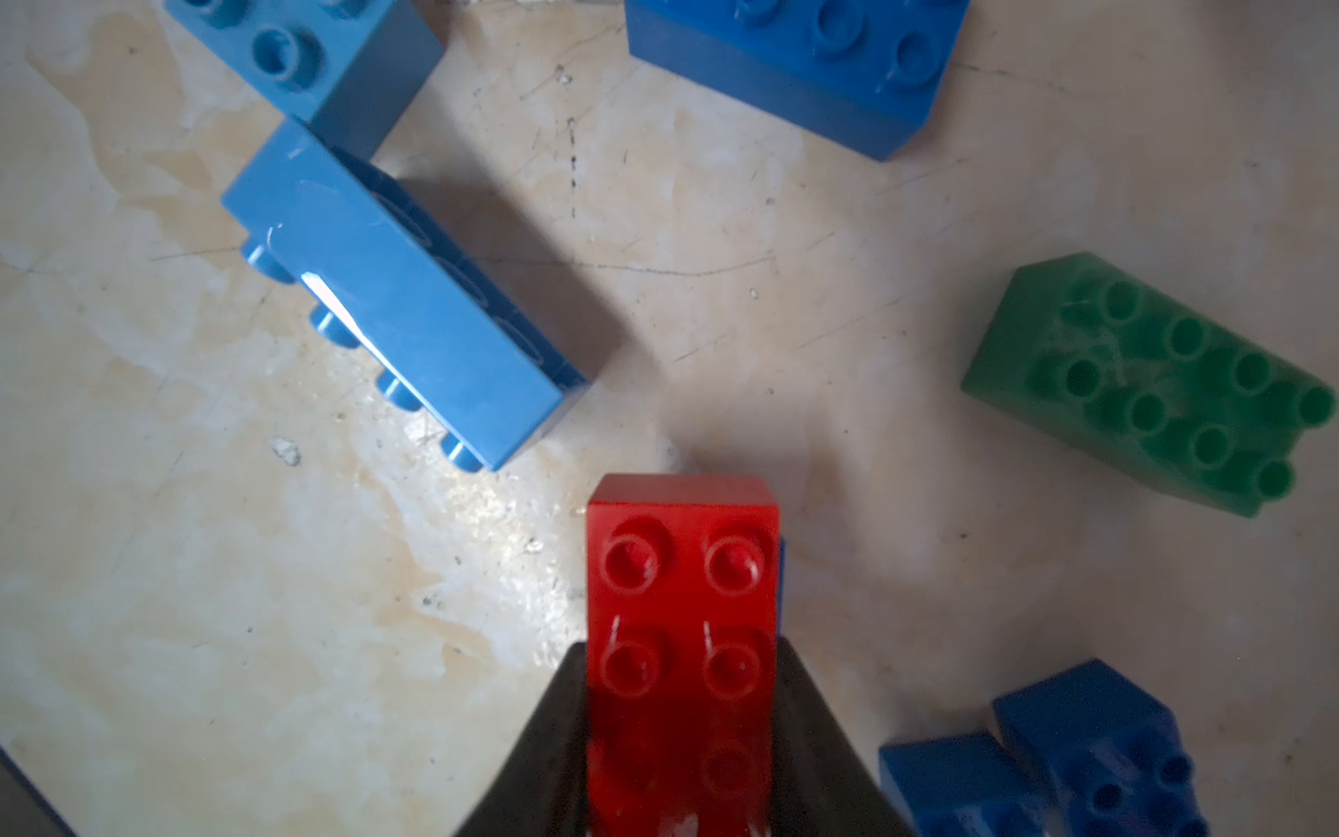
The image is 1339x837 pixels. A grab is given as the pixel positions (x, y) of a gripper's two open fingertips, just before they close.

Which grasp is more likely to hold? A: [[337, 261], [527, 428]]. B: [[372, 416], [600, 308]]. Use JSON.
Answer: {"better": "B", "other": "too_narrow"}

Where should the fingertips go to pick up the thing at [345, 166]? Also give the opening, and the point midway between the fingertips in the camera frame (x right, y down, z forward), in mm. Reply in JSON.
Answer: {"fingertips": [[377, 402], [518, 241]], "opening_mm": 47, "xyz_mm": [-51, -19, 106]}

